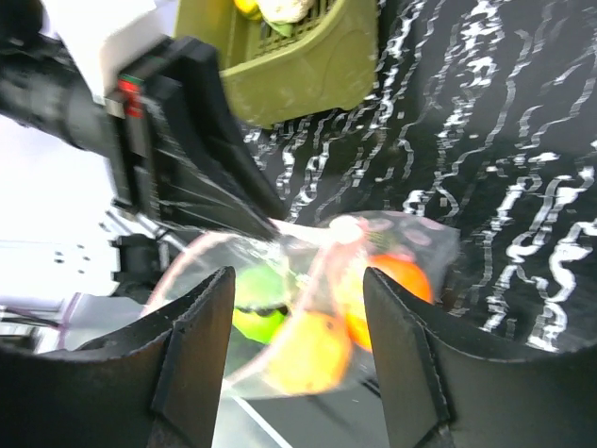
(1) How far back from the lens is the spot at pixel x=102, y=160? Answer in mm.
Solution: That's 750 millimeters.
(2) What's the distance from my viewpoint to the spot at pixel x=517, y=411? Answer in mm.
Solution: It's roughly 50 millimeters from the lens.
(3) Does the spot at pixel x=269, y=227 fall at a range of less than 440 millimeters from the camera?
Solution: yep
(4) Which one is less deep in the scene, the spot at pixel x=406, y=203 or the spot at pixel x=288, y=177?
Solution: The spot at pixel x=406, y=203 is closer to the camera.
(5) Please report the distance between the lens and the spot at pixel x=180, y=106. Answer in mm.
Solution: I'd estimate 195 millimeters.
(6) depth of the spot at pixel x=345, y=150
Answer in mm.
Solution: Roughly 538 millimeters from the viewpoint.
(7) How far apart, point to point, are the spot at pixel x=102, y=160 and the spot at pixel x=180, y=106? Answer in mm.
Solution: Around 653 millimeters.
